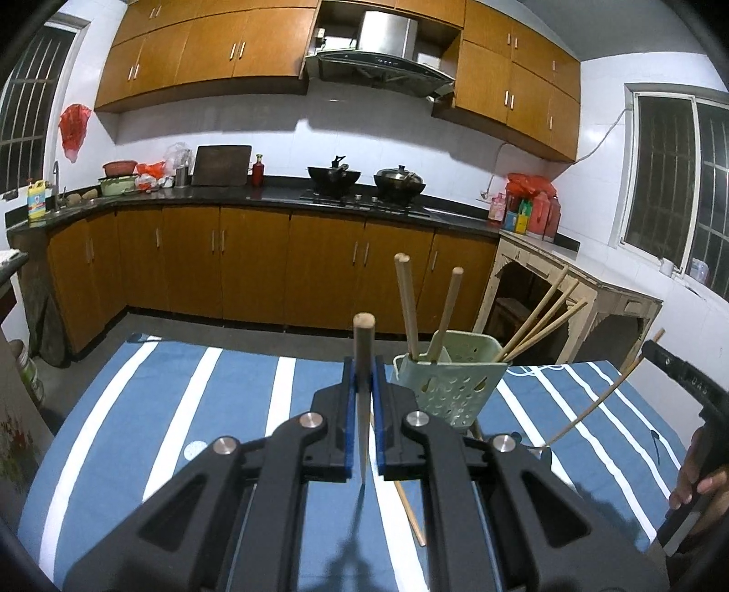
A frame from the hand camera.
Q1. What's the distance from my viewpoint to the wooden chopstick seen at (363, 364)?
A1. 4 inches.

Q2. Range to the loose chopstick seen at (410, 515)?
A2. 9 inches.

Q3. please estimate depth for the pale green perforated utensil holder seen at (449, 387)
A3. 12 inches.

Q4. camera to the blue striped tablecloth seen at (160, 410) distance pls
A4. 11 inches.

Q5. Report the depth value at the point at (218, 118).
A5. 58 inches.

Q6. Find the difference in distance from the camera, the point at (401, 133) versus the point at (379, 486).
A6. 56 inches.

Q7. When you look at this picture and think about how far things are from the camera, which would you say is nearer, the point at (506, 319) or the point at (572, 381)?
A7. The point at (572, 381).

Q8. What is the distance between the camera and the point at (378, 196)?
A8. 65 inches.

